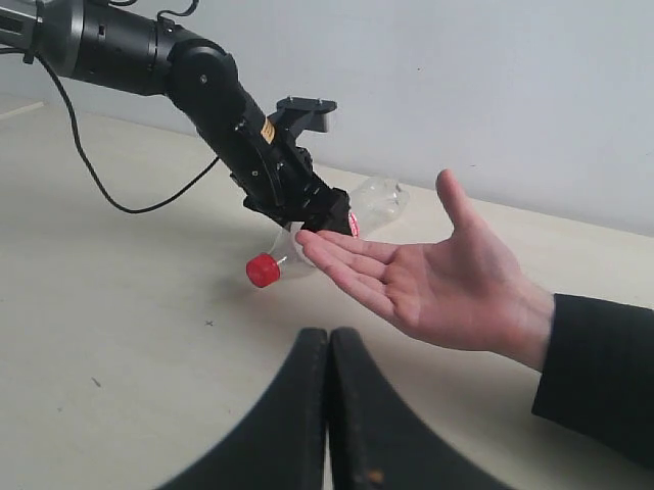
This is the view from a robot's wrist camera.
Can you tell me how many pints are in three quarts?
Six pints
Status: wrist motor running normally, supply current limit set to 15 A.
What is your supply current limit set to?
The supply current limit is set to 15 A.
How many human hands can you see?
One
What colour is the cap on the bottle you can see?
Red
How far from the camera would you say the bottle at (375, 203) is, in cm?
66 cm.
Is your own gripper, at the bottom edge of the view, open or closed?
Closed
